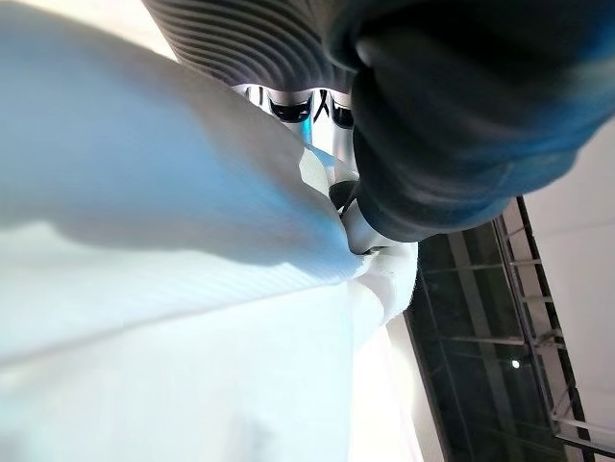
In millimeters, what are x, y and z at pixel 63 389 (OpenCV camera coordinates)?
(-53, 29, 62)

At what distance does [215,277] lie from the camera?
0.07 m

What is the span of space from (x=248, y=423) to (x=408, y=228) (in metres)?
0.07

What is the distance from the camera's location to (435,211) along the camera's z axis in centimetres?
6.4

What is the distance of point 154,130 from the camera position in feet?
0.22

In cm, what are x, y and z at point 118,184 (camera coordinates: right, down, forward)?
(-4.2, -1.4, 6.3)

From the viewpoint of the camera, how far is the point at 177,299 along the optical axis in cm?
7.0

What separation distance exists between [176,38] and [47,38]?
0.03 metres

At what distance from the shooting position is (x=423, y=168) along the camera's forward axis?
0.06m

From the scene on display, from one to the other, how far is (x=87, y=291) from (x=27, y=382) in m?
0.02

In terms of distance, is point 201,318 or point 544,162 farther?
point 201,318

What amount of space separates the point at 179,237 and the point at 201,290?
1.4 centimetres

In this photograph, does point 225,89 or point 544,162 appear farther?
point 225,89

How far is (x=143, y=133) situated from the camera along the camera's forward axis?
6.5 centimetres

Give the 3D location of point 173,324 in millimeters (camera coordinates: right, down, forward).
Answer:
(-36, 19, 75)

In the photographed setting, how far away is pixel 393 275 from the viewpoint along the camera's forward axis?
116mm

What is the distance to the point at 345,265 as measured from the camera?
9.0 centimetres

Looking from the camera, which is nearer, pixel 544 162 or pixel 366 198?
pixel 544 162

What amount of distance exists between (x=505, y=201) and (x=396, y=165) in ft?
0.09

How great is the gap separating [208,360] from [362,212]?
0.187 ft

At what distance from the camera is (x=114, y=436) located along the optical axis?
0.212ft
